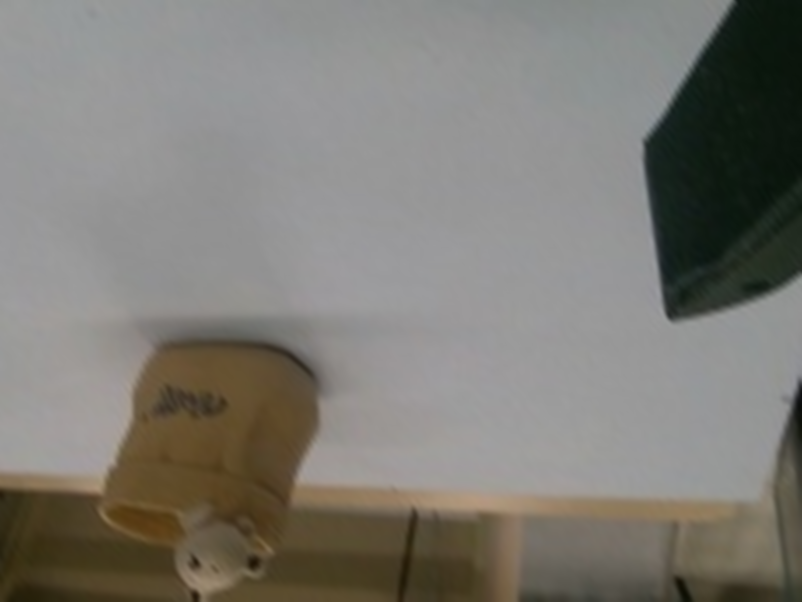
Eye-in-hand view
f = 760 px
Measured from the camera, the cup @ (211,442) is 310 mm away.
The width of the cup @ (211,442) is 75 mm.
